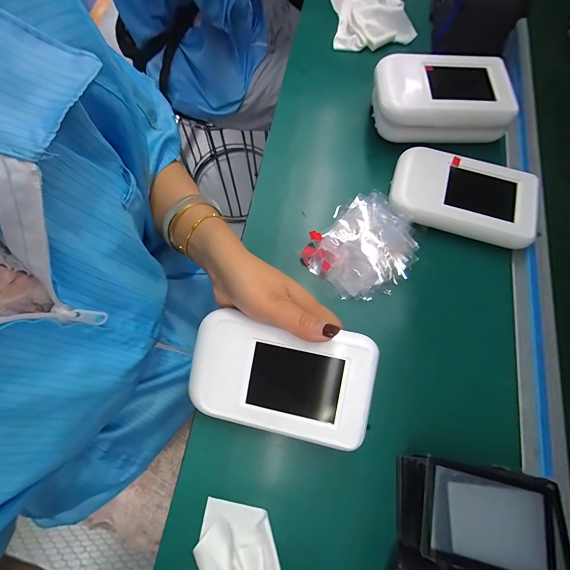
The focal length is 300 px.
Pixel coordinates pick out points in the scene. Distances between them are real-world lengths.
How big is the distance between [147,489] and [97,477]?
0.068 m

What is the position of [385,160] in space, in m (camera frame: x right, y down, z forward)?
(0.124, -0.153, 0.373)

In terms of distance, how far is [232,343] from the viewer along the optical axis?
258 millimetres

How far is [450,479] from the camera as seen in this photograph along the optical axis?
0.692ft

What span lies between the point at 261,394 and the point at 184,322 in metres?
0.170

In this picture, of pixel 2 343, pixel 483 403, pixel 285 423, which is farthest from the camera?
pixel 483 403

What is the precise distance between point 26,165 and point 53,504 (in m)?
0.361

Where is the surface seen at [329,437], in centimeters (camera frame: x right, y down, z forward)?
(3.6, 12.2, 24.2)

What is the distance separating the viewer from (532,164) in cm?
38.3

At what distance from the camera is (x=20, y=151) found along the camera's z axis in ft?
0.456

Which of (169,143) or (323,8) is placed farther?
(323,8)

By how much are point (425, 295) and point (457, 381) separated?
97 millimetres

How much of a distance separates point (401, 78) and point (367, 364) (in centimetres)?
32.1

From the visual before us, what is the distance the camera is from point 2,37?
142mm

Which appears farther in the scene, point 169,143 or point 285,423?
point 169,143

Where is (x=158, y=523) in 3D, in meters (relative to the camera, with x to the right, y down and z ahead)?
(-0.156, 0.293, 0.372)

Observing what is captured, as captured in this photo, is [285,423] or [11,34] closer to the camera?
[11,34]

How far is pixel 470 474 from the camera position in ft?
0.693

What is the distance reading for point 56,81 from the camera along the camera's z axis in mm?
154

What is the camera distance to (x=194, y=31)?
579 millimetres

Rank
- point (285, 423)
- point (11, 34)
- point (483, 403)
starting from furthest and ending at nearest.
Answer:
point (483, 403)
point (285, 423)
point (11, 34)

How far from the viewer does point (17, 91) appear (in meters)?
0.142

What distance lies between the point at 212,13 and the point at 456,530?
72.2 centimetres
